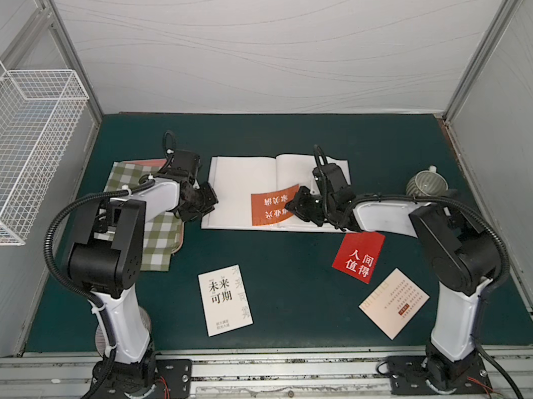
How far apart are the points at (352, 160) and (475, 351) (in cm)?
58.8
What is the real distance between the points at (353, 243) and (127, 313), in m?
0.581
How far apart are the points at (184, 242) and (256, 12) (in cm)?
63.8
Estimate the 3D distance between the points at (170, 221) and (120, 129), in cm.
43.2
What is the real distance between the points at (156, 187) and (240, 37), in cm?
56.2
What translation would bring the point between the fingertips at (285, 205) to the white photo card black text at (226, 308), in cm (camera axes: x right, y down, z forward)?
-14.4, 21.6, -14.0
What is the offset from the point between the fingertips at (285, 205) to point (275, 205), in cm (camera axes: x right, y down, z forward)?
-2.7, 0.3, 2.2
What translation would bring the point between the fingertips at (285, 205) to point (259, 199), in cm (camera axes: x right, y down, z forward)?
-7.0, -1.3, 3.3
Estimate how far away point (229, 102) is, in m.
1.233
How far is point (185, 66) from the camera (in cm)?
111.0
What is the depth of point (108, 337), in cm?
60.0
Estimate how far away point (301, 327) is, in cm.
81.9
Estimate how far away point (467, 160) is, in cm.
118.0
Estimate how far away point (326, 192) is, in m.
0.808
